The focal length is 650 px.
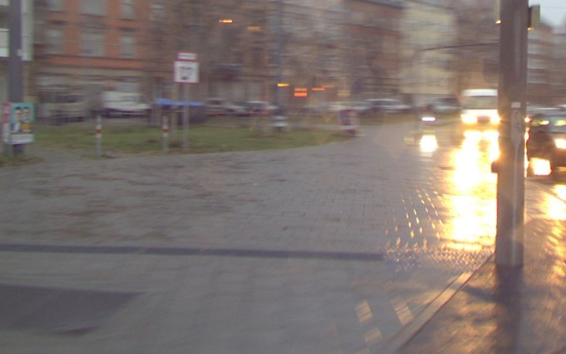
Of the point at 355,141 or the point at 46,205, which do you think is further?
the point at 355,141

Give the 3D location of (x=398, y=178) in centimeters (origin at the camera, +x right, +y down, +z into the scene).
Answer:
(220, 3, 1225)

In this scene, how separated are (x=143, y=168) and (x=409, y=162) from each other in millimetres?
6574

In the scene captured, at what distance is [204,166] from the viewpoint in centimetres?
1365

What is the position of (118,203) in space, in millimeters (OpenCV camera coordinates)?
(-2272, 327, 9176)

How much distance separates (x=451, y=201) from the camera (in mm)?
9761

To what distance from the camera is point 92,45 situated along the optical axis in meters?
58.5

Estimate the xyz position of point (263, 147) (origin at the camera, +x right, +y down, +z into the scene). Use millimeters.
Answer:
(-587, -856, 19314)

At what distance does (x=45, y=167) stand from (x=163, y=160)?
105 inches

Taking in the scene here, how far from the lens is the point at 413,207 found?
9.10 metres

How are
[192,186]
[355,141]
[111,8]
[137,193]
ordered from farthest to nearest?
[111,8] → [355,141] → [192,186] → [137,193]

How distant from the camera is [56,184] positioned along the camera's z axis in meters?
10.9

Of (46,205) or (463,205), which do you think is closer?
(46,205)

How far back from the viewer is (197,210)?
8730 millimetres

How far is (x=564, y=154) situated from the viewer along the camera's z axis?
15619mm

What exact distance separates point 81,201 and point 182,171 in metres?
3.70

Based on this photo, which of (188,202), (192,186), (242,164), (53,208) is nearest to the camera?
(53,208)

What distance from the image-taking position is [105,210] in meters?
8.59

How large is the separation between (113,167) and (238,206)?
5.09m

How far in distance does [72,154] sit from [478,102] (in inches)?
968

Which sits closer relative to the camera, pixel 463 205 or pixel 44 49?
pixel 463 205

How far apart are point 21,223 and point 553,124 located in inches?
558

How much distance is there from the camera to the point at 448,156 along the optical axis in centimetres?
1843
